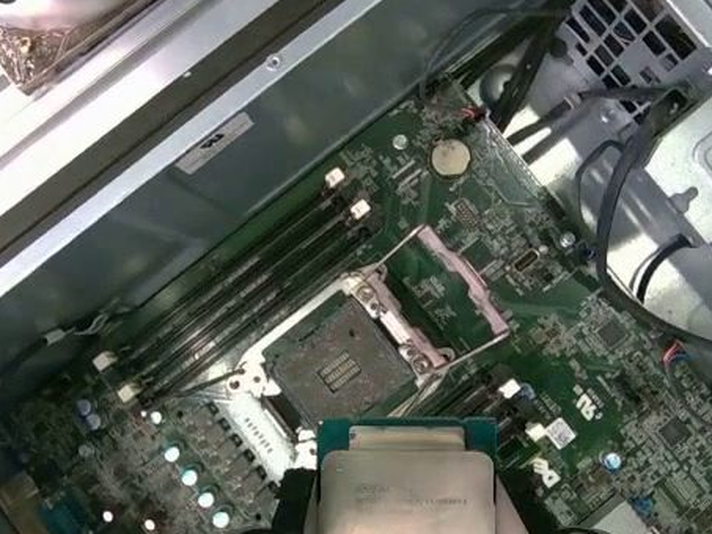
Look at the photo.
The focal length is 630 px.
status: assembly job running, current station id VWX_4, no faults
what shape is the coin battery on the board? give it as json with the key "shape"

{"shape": "round"}

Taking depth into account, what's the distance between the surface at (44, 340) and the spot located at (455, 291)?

19.6 centimetres

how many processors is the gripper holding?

it's holding one processor.

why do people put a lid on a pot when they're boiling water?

a lid keeps the heat in so the water boils faster.

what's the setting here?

inside an open computer case

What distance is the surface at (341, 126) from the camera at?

30.3 centimetres

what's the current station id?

the current station id is VWX_4.

